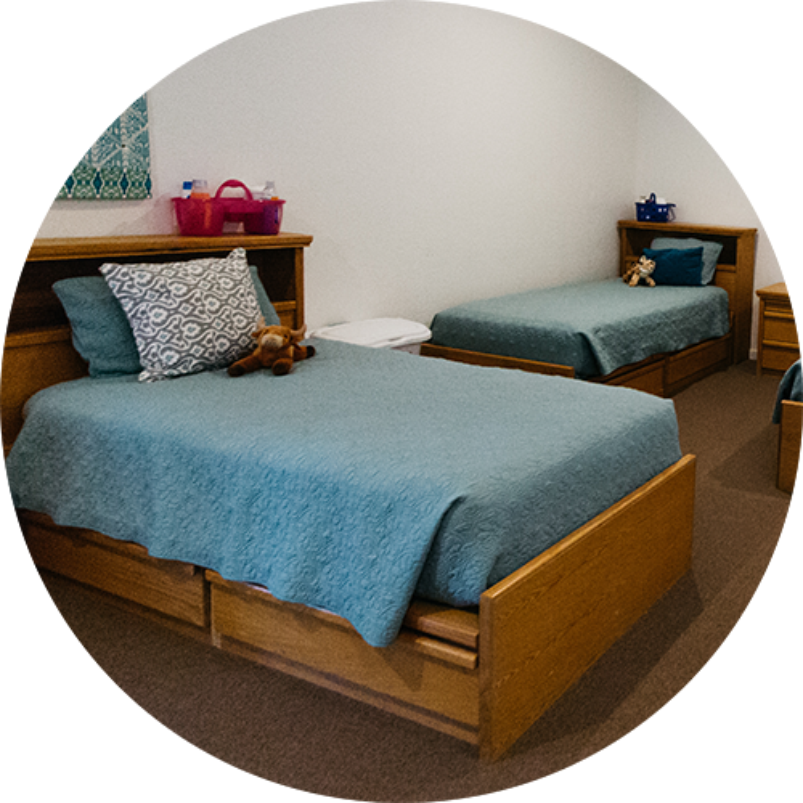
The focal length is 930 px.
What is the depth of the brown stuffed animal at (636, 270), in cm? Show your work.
Endpoints: (623, 279), (653, 279)
Real span ≈ 18.7 cm
Span in the image = 653 - 623 = 30 px
Depth = focal length * real span / span in the image = 930 * 18.7 / 30 = 579.7 cm
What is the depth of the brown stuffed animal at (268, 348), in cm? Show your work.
Endpoints: (229, 375), (305, 325)
Real span ≈ 28.7 cm
Span in the image = sqrt((305 - 229)^2 + (375 - 325)^2) = 91 px
Depth = focal length * real span / span in the image = 930 * 28.7 / 91 = 293.3 cm
